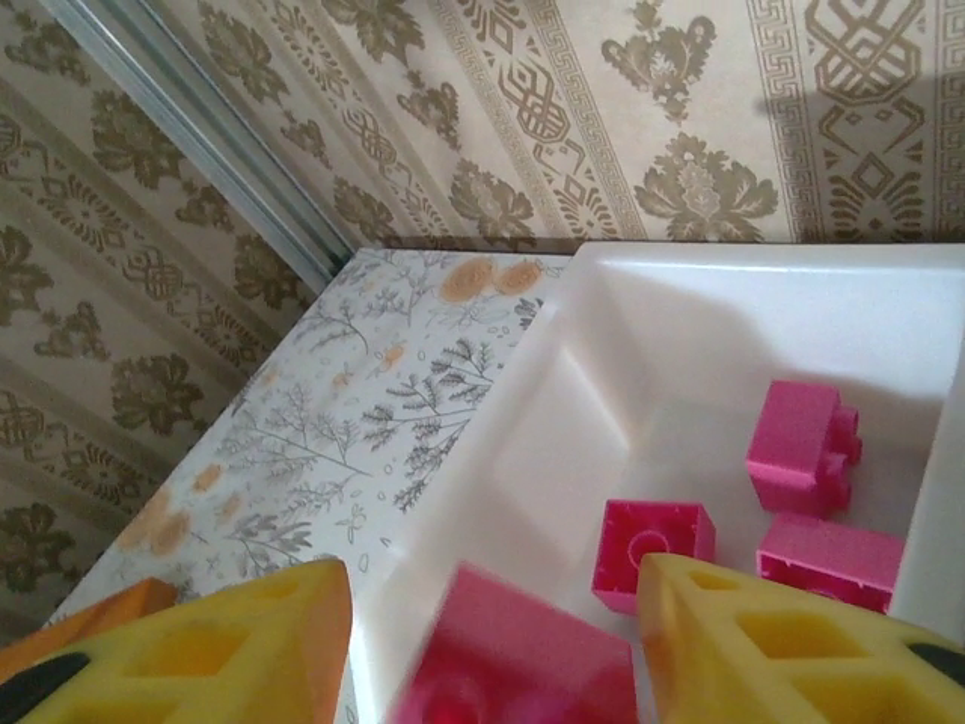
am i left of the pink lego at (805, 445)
Yes.

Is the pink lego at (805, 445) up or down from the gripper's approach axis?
down

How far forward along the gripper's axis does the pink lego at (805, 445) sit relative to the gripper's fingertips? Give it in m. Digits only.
0.073

